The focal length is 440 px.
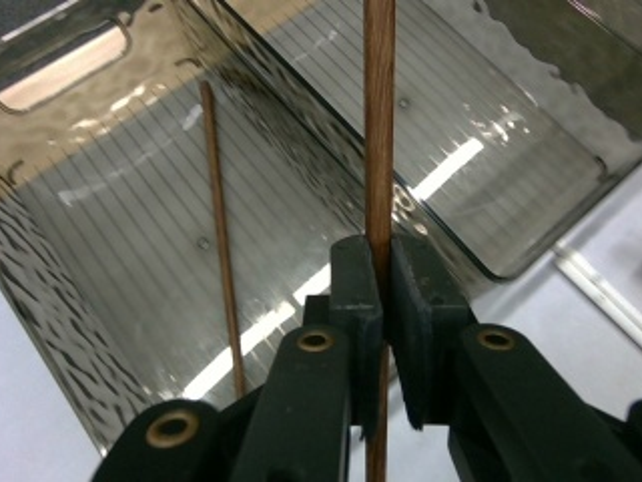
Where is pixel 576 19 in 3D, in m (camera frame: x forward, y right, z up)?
(0.242, 0.148, 0.128)

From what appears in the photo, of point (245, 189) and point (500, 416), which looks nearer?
point (500, 416)

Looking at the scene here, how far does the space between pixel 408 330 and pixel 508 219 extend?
22.4 centimetres

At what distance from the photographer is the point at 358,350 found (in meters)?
0.074

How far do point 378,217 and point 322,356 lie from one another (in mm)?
34

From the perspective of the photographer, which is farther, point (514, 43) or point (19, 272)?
point (514, 43)

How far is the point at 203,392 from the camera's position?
0.246 metres

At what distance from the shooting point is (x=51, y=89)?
0.902 feet

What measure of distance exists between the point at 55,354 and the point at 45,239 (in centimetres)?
11.6

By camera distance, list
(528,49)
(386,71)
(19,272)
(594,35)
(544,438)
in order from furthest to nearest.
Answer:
(528,49) → (594,35) → (19,272) → (386,71) → (544,438)

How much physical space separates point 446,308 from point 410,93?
264 millimetres

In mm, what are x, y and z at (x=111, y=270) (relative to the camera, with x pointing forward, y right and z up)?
(272, -128, -18)

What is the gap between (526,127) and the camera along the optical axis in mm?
295

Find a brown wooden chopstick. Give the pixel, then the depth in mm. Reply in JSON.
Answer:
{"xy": [380, 131], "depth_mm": 84}

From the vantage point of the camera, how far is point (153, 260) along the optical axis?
0.273 meters

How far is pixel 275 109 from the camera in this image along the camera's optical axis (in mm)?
245

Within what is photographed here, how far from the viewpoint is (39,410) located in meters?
0.248

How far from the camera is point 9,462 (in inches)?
9.44
